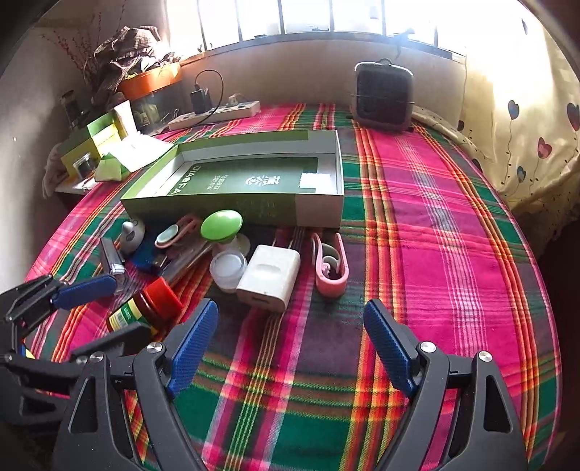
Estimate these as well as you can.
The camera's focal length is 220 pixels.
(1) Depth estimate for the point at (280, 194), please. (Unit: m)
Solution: Approximately 0.172m
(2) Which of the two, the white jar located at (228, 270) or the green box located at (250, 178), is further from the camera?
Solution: The green box
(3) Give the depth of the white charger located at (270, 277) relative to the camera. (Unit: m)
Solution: Approximately 0.140m
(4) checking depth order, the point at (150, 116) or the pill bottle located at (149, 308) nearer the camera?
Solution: The pill bottle located at (149, 308)
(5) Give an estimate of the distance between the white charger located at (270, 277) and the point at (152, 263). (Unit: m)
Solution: Approximately 0.111m
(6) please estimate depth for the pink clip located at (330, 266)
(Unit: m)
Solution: Approximately 0.151m
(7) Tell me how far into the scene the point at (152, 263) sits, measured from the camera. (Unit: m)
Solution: Approximately 0.168m
